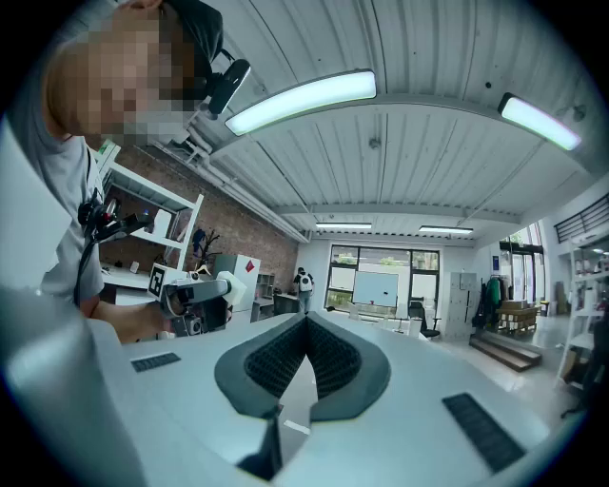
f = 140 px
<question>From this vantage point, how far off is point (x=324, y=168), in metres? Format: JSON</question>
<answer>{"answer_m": 1.97}</answer>
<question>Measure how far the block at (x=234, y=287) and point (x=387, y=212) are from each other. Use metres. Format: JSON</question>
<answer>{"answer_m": 2.87}</answer>
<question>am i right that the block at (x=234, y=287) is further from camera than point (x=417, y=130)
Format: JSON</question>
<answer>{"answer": false}</answer>
